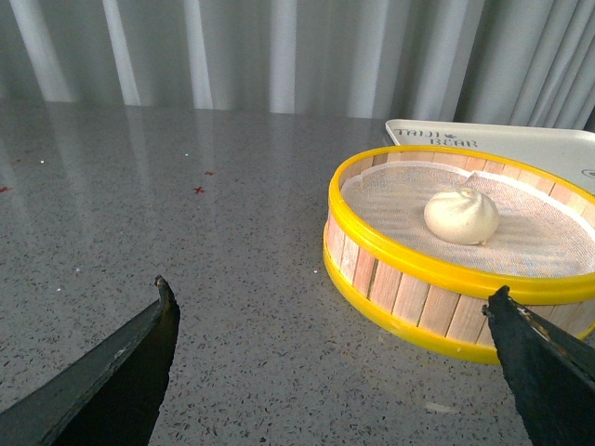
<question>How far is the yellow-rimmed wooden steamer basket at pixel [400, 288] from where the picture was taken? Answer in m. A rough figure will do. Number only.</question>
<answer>0.24</answer>
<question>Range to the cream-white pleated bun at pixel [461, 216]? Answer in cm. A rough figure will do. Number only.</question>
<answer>29</answer>
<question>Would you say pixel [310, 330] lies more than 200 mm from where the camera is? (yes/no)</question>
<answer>Yes.</answer>
